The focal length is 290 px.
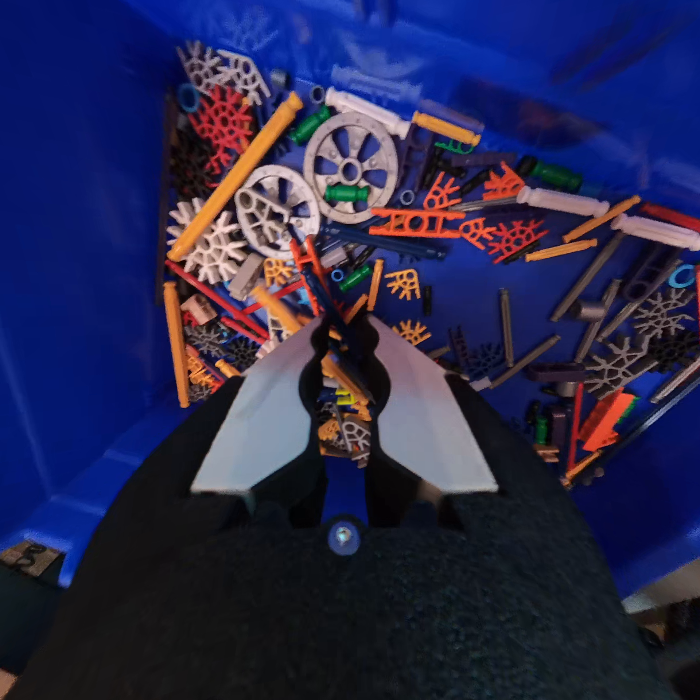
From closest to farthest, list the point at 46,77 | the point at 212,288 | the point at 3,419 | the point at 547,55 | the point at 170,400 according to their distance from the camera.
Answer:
the point at 547,55 → the point at 46,77 → the point at 3,419 → the point at 212,288 → the point at 170,400

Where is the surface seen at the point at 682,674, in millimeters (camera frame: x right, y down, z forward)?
(149, 145, 132)

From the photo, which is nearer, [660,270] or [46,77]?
[46,77]

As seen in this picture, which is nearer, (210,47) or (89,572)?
(89,572)

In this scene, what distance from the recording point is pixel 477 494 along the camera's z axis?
62 mm

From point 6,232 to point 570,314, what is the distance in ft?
0.689

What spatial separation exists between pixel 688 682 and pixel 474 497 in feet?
0.624

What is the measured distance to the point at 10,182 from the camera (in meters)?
0.085

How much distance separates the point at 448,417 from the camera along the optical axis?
0.262ft

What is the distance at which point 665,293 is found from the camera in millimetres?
125

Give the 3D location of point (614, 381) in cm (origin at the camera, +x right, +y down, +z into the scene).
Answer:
(13.0, 1.5, 14.5)

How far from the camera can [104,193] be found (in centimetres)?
11.0

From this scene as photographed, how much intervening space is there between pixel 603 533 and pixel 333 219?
212 mm

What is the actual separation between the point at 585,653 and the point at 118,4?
0.190 m

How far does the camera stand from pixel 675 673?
13.1 cm

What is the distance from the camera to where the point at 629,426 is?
0.155 metres

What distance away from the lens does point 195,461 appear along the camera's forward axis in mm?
68
